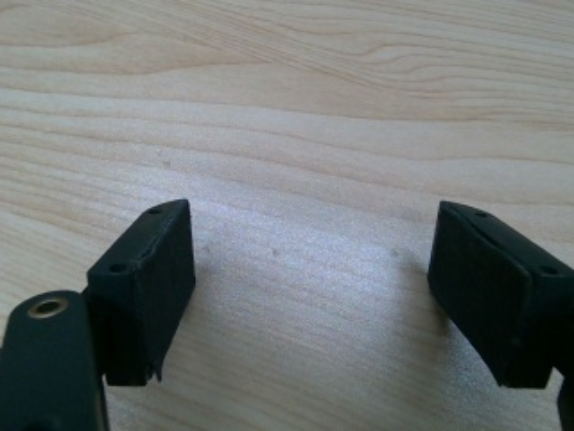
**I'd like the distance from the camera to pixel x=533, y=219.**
about 0.115 m

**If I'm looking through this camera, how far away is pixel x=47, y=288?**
about 0.103 m

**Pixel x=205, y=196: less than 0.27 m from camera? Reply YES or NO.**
YES

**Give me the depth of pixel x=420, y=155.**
about 0.126 m

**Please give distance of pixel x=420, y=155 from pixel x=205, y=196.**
about 0.069 m

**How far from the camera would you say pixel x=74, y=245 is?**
about 0.109 m

